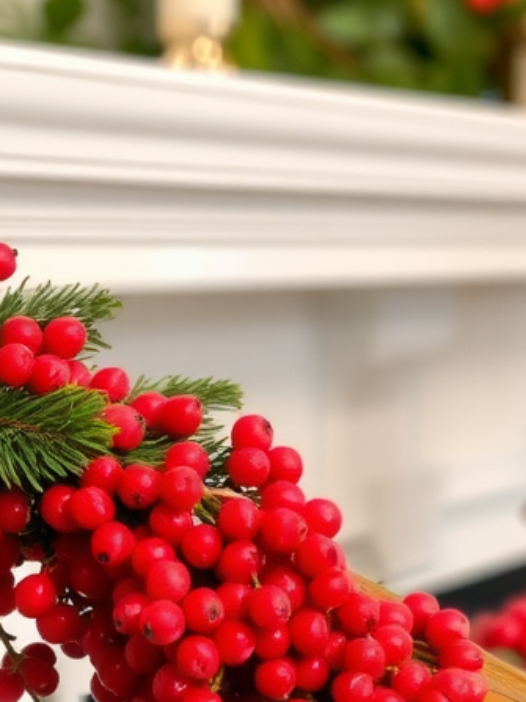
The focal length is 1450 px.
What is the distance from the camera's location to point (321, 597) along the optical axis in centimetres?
47

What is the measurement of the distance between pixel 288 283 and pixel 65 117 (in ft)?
0.99

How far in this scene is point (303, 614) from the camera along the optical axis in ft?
1.54

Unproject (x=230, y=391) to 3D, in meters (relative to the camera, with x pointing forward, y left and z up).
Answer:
(0.54, 0.01, -0.02)

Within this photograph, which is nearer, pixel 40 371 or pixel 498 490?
pixel 40 371

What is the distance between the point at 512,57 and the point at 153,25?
39 cm

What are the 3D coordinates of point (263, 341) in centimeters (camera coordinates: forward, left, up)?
(120, 0, 1)

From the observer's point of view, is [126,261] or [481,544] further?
[481,544]

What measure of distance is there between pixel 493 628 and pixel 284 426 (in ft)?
0.89

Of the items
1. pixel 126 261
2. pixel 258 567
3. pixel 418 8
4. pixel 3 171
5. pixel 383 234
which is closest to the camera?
pixel 258 567

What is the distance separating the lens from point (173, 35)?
3.61 feet

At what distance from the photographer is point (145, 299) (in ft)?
3.44

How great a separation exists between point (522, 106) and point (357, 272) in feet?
1.38

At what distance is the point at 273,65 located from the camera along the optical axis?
124cm

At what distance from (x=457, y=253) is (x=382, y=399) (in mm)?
199

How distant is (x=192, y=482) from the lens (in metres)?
0.46

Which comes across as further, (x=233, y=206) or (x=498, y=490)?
(x=498, y=490)

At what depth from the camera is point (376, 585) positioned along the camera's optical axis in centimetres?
52

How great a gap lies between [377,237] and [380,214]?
18mm

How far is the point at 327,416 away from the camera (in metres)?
1.27

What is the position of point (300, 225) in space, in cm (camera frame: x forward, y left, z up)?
(99, -3, 9)

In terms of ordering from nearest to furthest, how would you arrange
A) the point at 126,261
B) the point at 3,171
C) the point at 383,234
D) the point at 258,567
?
the point at 258,567, the point at 3,171, the point at 126,261, the point at 383,234

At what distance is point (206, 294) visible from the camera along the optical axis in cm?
112
